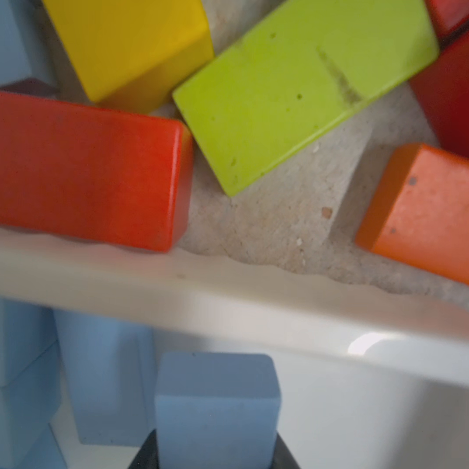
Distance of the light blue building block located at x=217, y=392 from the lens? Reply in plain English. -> The z-distance from the camera to the light blue building block located at x=217, y=392 is 66 millimetres.
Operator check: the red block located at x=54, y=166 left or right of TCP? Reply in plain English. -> To grasp the red block located at x=54, y=166, the jaws have to slide left.
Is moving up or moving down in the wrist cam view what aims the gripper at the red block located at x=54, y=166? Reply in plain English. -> In this camera frame, the fingers aim at the red block located at x=54, y=166 once they move up.
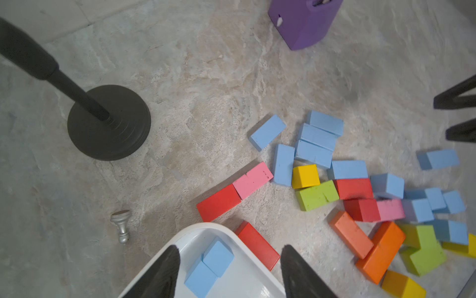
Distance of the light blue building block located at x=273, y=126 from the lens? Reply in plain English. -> The z-distance from the camera to the light blue building block located at x=273, y=126 is 270 millimetres.
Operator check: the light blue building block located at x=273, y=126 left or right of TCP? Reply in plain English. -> To grasp the light blue building block located at x=273, y=126, the jaws have to slide right.
